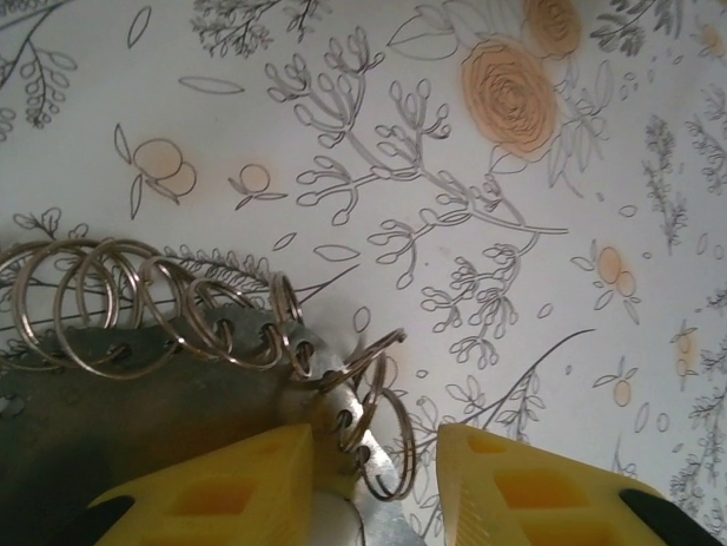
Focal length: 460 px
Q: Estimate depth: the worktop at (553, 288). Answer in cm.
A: 14.2 centimetres
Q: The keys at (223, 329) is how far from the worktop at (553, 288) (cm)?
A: 10.0 centimetres
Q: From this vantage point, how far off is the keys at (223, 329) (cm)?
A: 9.8 centimetres
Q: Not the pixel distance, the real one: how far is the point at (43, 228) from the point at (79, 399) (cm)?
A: 3.3 centimetres
